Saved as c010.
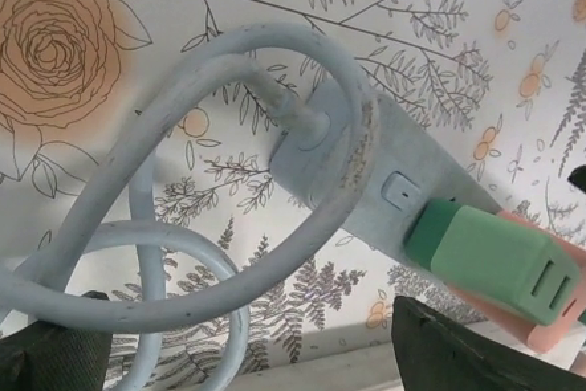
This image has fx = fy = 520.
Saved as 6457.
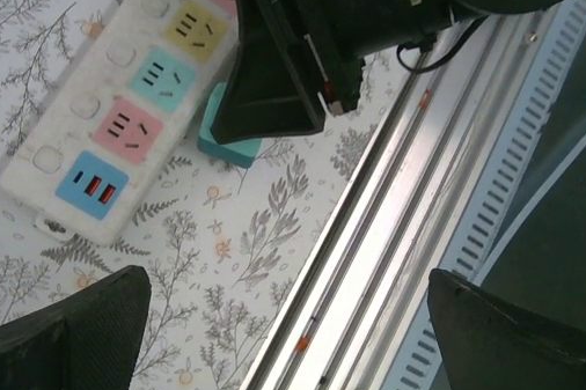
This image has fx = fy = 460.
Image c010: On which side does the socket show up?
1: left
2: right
2

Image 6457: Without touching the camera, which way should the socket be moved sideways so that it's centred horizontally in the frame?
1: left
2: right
2

